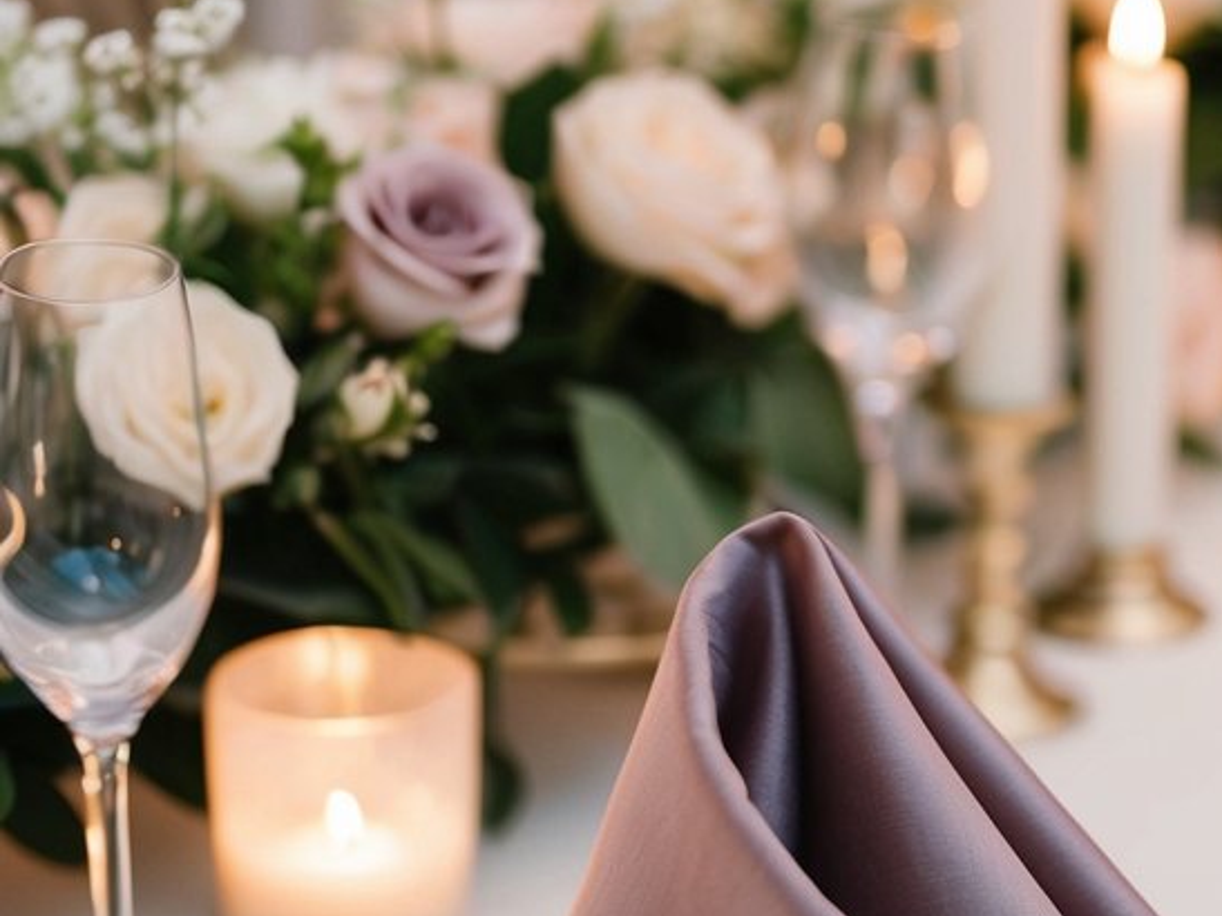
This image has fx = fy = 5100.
Taking depth into account, the wine glass at pixel (885, 222) and the tall taper candle at pixel (1019, 16) are 0.1m apart.
The picture puts the tall taper candle at pixel (1019, 16) at a depth of 1.5m.
